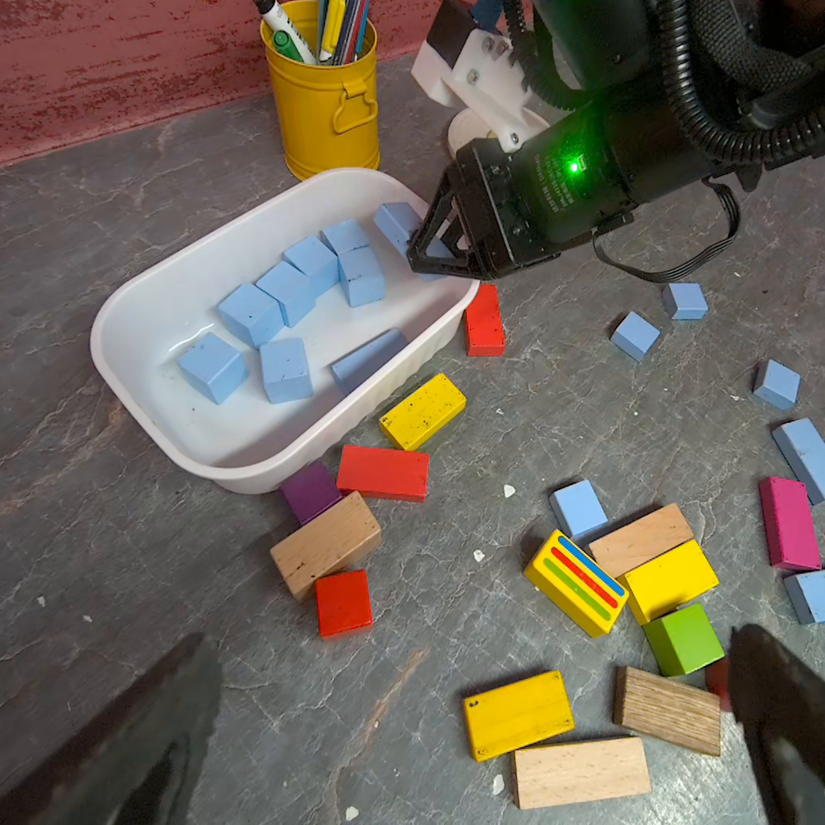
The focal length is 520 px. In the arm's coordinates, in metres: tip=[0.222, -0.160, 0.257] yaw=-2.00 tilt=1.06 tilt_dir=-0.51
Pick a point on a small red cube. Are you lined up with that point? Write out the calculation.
Small red cube: pixel (345, 606)
Where the gripper would land, going straight down: (419, 702)
Gap right in the image ≈ -0.046 m
Gap up in the image ≈ 0.043 m
Image right, in the arm's axes = (cos(yaw), sin(yaw)) = (cos(-2.00), sin(-2.00)) = (-0.416, -0.909)
Image up, in the arm's axes = (-sin(yaw), cos(yaw)) = (0.909, -0.416)
Move = gap right · image right + gap up · image up = -0.046 · (-0.416, -0.909) + 0.043 · (0.909, -0.416) = (0.058, 0.024) m
New position = tip + move = (0.222, -0.160) + (0.058, 0.024) = (0.280, -0.136) m
Length of the move = √(0.058² + 0.024²) = 0.063 m
Lined up (within 0.02 m)? 0.063 ≥ 0.02, so no
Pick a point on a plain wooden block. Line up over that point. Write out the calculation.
Plain wooden block: pixel (580, 772)
Where the gripper would land, going straight down: (419, 702)
Gap right in the image ≈ 0.090 m
Gap up in the image ≈ -0.031 m
Image right, in the arm's axes = (cos(yaw), sin(yaw)) = (cos(-2.00), sin(-2.00)) = (-0.416, -0.909)
Image up, in the arm's axes = (-sin(yaw), cos(yaw)) = (0.909, -0.416)
Move = gap right · image right + gap up · image up = 0.090 · (-0.416, -0.909) + (-0.031) · (0.909, -0.416) = (-0.066, -0.069) m
New position = tip + move = (0.222, -0.160) + (-0.066, -0.069) = (0.156, -0.229) m
Length of the move = √((-0.066)² + (-0.069)²) = 0.095 m
Lined up to begin with (within 0.02 m)? 0.095 ≥ 0.02, so no
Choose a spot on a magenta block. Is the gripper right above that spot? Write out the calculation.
Magenta block: pixel (784, 494)
Where the gripper would land, going straight down: (419, 702)
Gap right in the image ≈ 0.262 m
Gap up in the image ≈ 0.122 m
Image right, in the arm's axes = (cos(yaw), sin(yaw)) = (cos(-2.00), sin(-2.00)) = (-0.416, -0.909)
Image up, in the arm's axes = (-sin(yaw), cos(yaw)) = (0.909, -0.416)
Move = gap right · image right + gap up · image up = 0.262 · (-0.416, -0.909) + 0.122 · (0.909, -0.416) = (0.002, -0.289) m
New position = tip + move = (0.222, -0.160) + (0.002, -0.289) = (0.224, -0.449) m
Length of the move = √(0.002² + (-0.289)²) = 0.289 m
Lined up (within 0.02 m)? 0.289 ≥ 0.02, so no
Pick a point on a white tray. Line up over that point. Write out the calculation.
White tray: pixel (243, 443)
Where the gripper would land, going straight down: (419, 702)
Gap right in the image ≈ -0.130 m
Gap up in the image ≈ 0.143 m
Image right, in the arm's axes = (cos(yaw), sin(yaw)) = (cos(-2.00), sin(-2.00)) = (-0.416, -0.909)
Image up, in the arm's axes = (-sin(yaw), cos(yaw)) = (0.909, -0.416)
Move = gap right · image right + gap up · image up = -0.130 · (-0.416, -0.909) + 0.143 · (0.909, -0.416) = (0.184, 0.059) m
New position = tip + move = (0.222, -0.160) + (0.184, 0.059) = (0.406, -0.101) m
Length of the move = √(0.184² + 0.059²) = 0.193 m
Lined up to begin with (within 0.02 m)? 0.193 ≥ 0.02, so no
